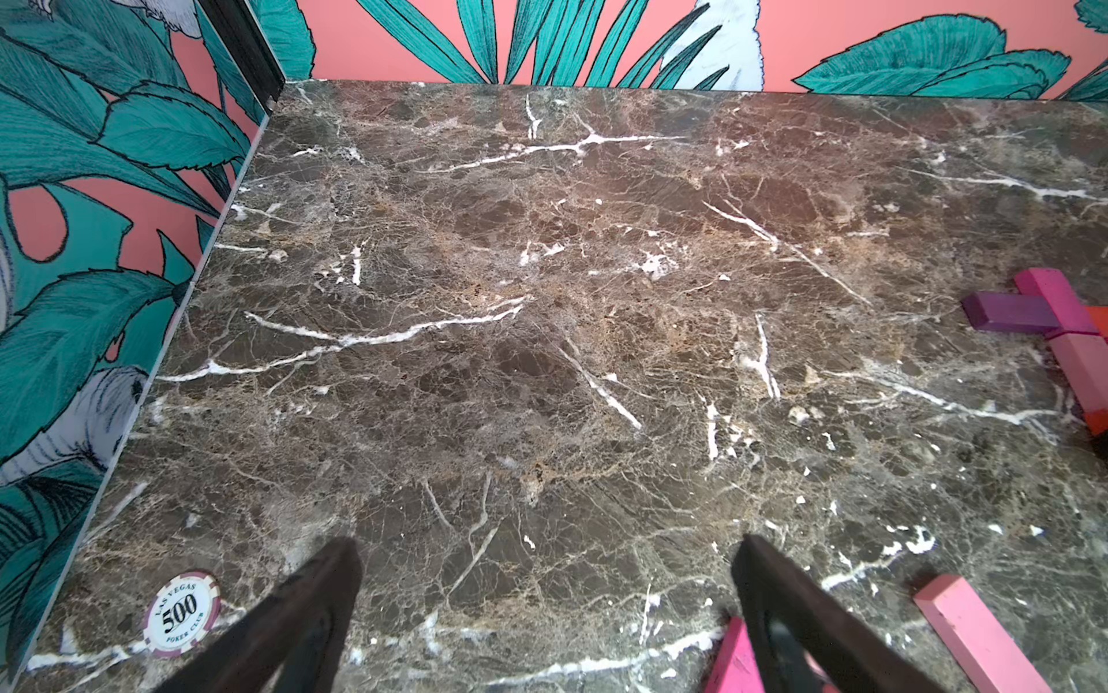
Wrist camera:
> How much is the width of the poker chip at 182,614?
4.0 centimetres.
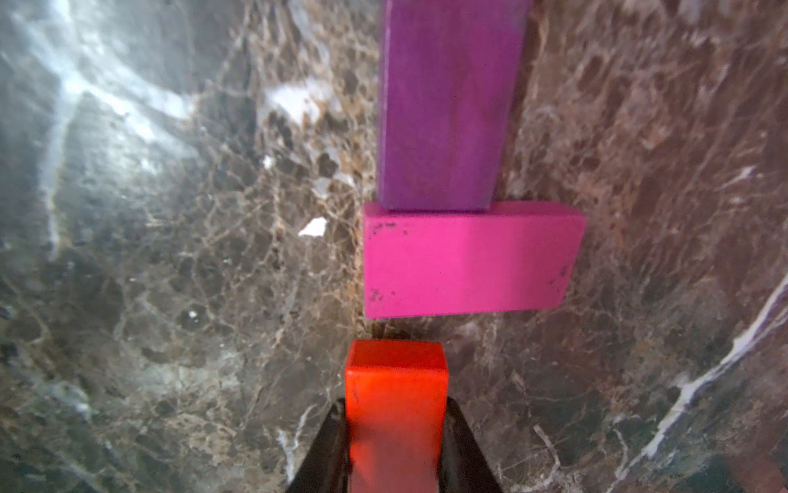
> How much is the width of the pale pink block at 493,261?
2.8 centimetres.
